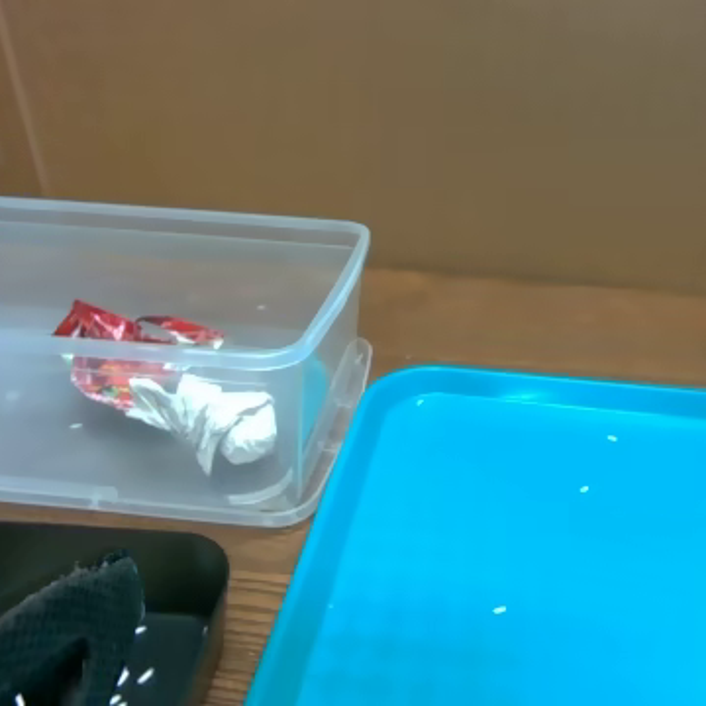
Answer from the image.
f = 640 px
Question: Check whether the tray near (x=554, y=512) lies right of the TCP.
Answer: yes

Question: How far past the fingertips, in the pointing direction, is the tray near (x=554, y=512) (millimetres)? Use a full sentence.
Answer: The along-axis distance from the fingertips to the tray near (x=554, y=512) works out to 199 millimetres.

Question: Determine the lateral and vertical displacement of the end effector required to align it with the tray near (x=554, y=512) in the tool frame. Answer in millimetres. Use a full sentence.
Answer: The alignment correction needed for the tray near (x=554, y=512) in gripper coordinates is 59 millimetres to the right and 154 millimetres down.

